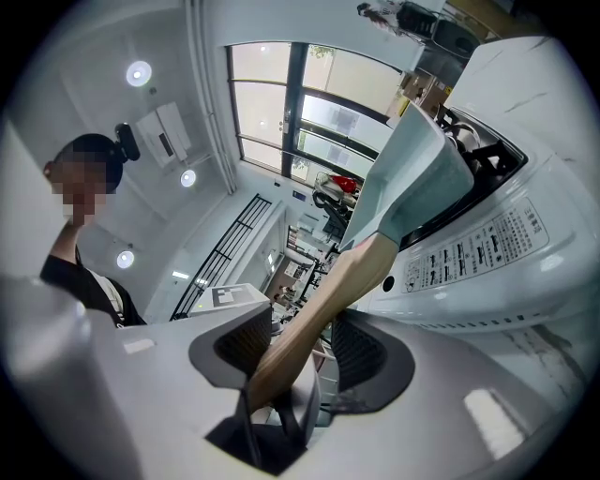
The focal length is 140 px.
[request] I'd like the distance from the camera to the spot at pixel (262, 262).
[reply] roughly 5.75m
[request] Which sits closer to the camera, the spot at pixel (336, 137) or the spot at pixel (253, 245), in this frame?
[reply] the spot at pixel (336, 137)
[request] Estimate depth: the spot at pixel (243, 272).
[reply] roughly 4.16m
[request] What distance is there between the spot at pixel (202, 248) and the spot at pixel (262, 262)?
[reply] roughly 2.39m
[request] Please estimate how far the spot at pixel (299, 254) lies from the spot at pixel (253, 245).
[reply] roughly 3.29m
